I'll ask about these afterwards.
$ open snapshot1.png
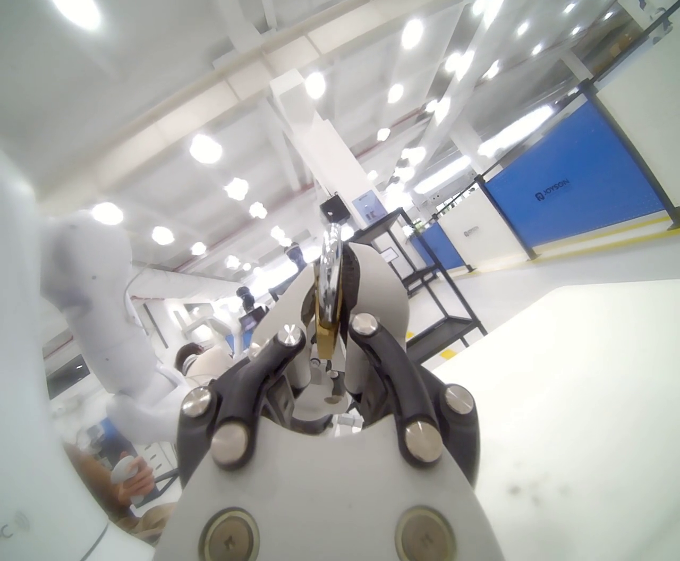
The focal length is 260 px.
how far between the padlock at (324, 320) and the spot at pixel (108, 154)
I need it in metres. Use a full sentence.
As the crow flies, the padlock at (324, 320) to the spot at pixel (108, 154) is 3.51 metres.
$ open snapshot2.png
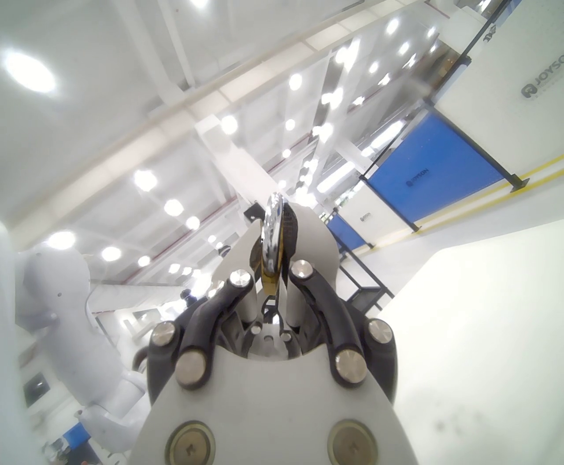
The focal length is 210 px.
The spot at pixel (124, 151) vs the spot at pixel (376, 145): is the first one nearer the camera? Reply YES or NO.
YES
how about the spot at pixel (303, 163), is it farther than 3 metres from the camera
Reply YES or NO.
YES
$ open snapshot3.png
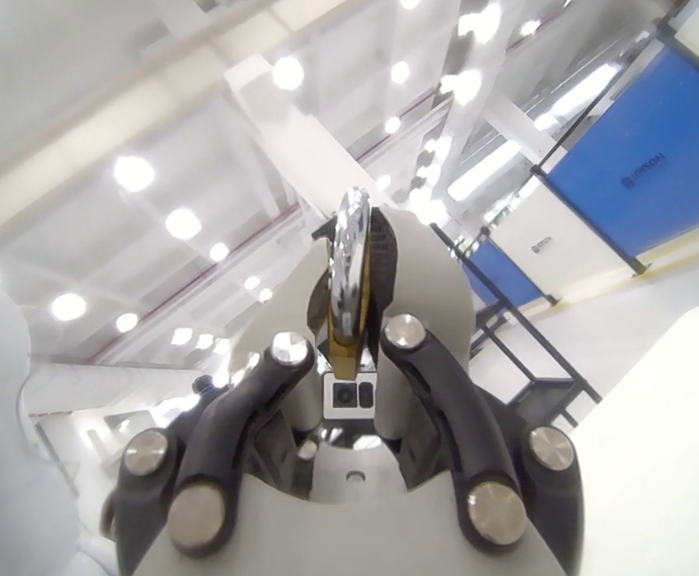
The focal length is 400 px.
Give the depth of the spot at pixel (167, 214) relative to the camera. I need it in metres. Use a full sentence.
Looking through the camera, the spot at pixel (167, 214) is about 3.94 metres away.
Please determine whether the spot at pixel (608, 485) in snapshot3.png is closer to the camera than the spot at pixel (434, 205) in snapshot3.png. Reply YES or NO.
YES
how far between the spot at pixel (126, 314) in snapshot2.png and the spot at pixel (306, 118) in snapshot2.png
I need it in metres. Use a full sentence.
From the spot at pixel (126, 314) in snapshot2.png to the spot at pixel (306, 118) in snapshot2.png it is 6.09 metres.
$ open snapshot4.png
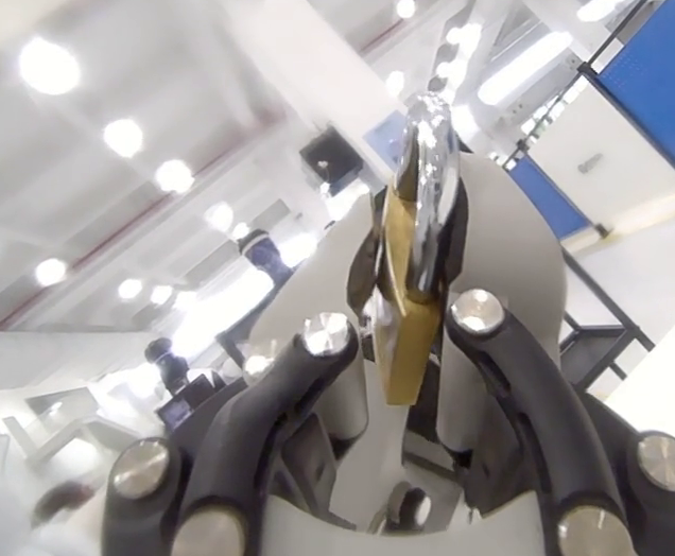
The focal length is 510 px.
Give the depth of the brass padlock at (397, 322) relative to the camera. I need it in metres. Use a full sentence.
In this image, the depth of the brass padlock at (397, 322) is roughly 0.11 metres.
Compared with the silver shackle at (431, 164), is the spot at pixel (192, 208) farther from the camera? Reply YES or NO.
YES
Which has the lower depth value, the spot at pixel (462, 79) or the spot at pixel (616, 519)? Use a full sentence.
Of the spot at pixel (616, 519) and the spot at pixel (462, 79), the one nearer the lens is the spot at pixel (616, 519).
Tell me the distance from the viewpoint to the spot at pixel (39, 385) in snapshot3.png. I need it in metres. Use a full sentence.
The spot at pixel (39, 385) in snapshot3.png has a depth from the camera of 4.23 metres.
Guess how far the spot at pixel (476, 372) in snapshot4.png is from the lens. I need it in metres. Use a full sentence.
The camera is separated from the spot at pixel (476, 372) in snapshot4.png by 0.09 metres.
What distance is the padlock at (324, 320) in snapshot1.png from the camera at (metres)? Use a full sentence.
Along the camera's viewing axis, the padlock at (324, 320) in snapshot1.png is 0.11 metres out.
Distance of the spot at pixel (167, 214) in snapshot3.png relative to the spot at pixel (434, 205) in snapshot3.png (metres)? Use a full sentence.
The estimated distance from the spot at pixel (167, 214) in snapshot3.png to the spot at pixel (434, 205) in snapshot3.png is 3.64 metres.
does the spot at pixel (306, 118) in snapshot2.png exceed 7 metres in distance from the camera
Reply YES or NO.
NO
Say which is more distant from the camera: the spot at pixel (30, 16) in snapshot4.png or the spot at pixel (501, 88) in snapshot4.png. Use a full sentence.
From the camera's viewpoint, the farther of the spot at pixel (30, 16) in snapshot4.png and the spot at pixel (501, 88) in snapshot4.png is the spot at pixel (501, 88) in snapshot4.png.
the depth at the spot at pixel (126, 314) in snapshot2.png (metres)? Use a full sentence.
The spot at pixel (126, 314) in snapshot2.png appears at a camera distance of 4.72 metres.
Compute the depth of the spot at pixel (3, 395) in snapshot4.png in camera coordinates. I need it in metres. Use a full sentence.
Along the camera's viewing axis, the spot at pixel (3, 395) in snapshot4.png is 5.39 metres out.
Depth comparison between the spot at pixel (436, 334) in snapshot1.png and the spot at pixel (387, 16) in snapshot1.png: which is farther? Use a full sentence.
Checking the spot at pixel (436, 334) in snapshot1.png against the spot at pixel (387, 16) in snapshot1.png, the farther from the camera turns out to be the spot at pixel (387, 16) in snapshot1.png.
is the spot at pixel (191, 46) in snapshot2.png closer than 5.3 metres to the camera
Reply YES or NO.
YES
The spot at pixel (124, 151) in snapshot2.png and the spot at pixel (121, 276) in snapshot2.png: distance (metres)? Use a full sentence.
Between the spot at pixel (124, 151) in snapshot2.png and the spot at pixel (121, 276) in snapshot2.png, the distance is 3.36 metres.
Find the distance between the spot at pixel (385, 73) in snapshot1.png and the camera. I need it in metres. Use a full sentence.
The picture puts the spot at pixel (385, 73) in snapshot1.png at a depth of 3.58 metres.
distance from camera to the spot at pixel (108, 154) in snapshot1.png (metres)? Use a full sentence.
Looking through the camera, the spot at pixel (108, 154) in snapshot1.png is about 2.46 metres away.
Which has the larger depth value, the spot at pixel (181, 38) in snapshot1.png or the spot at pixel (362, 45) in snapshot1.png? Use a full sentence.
Ranking the spot at pixel (181, 38) in snapshot1.png and the spot at pixel (362, 45) in snapshot1.png by depth, the farther comes out as the spot at pixel (362, 45) in snapshot1.png.
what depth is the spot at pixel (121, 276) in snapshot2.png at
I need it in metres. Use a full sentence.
Seen from the camera, the spot at pixel (121, 276) in snapshot2.png lies at a depth of 4.64 metres.
